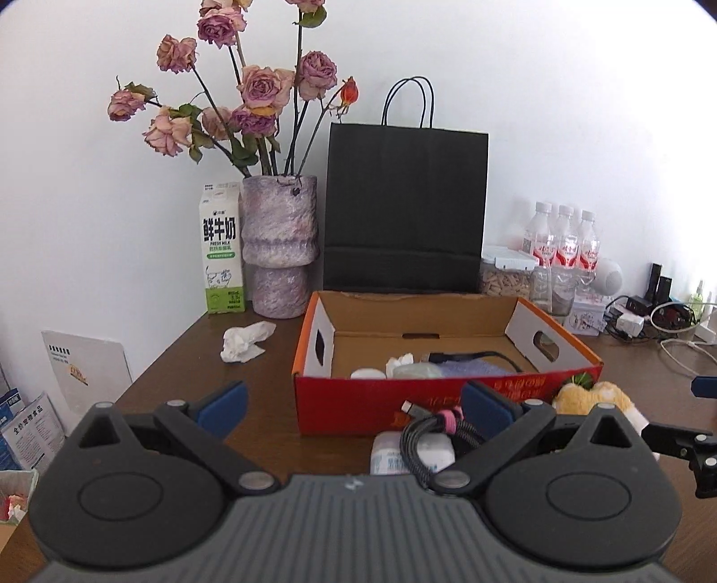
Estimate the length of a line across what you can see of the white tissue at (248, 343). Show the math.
Actual span: about 4.5 cm
Opposite edges: (245, 327), (252, 358)
Apparent span = sqrt((252 - 245)^2 + (358 - 327)^2) = 32 px
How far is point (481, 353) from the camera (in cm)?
41.6
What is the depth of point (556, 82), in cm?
49.8
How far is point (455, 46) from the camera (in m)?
0.50
